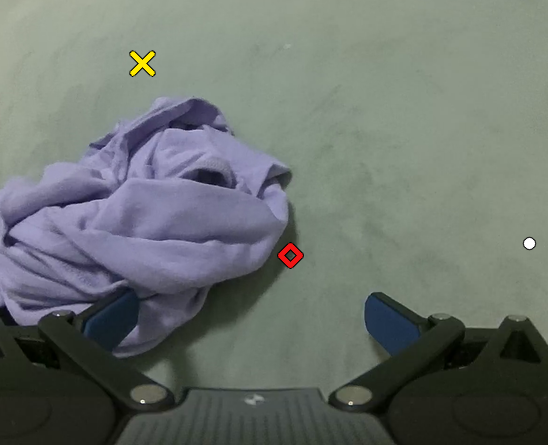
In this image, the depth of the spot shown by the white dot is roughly 166mm.
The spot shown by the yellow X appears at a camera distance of 284mm.
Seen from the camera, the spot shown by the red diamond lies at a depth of 178mm.
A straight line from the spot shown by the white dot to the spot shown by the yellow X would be 337mm long.
